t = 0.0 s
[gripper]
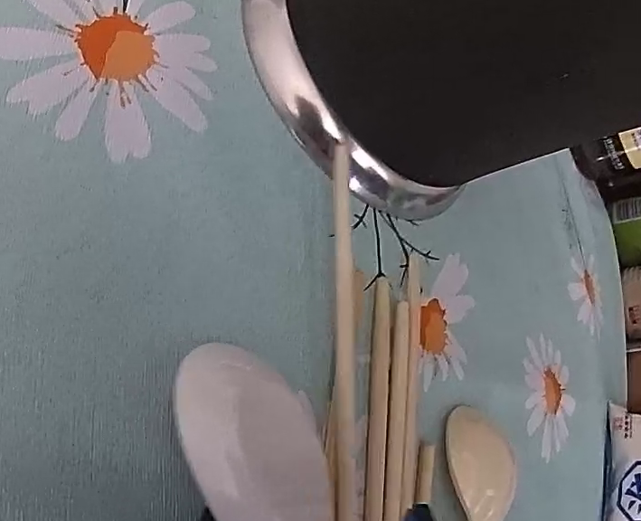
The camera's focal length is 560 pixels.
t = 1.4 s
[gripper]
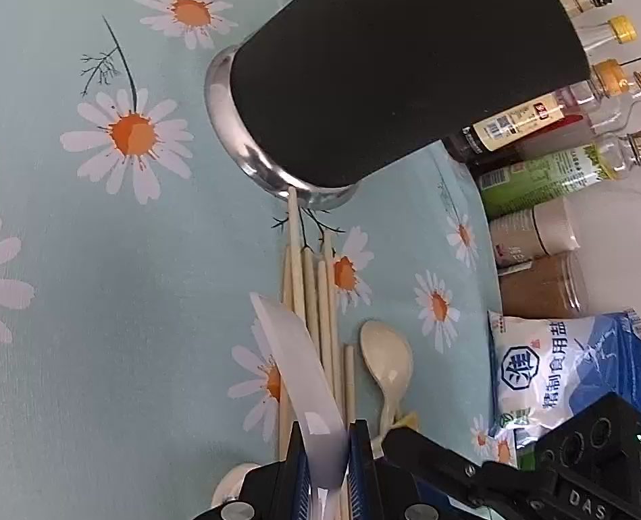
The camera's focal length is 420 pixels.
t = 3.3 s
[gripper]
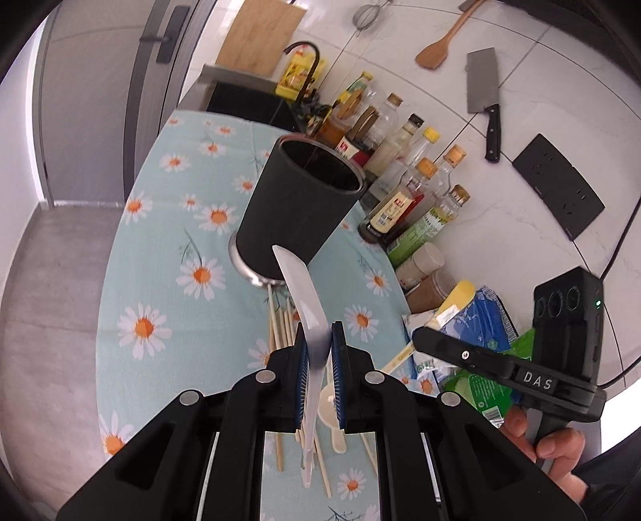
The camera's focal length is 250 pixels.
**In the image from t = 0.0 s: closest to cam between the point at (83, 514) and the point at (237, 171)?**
Looks like the point at (83, 514).

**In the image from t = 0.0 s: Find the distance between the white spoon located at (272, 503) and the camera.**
Maybe 10.9 centimeters.

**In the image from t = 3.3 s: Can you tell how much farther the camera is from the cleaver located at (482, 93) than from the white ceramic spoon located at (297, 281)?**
Close to 19.5 centimeters.

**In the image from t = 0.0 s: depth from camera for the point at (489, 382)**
It's about 21.1 centimeters away.

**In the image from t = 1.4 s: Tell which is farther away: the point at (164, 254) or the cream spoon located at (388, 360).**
The cream spoon located at (388, 360) is further away.

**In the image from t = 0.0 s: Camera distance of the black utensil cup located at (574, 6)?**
Depth: 11.5 centimeters.

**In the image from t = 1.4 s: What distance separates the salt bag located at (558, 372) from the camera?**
The depth is 32.1 centimeters.

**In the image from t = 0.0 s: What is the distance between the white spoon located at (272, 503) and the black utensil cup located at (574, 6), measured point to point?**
13.4 centimeters or so.

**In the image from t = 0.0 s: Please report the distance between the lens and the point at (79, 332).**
Estimated at 10.9 centimeters.

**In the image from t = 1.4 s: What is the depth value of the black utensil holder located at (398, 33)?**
Close to 14.4 centimeters.

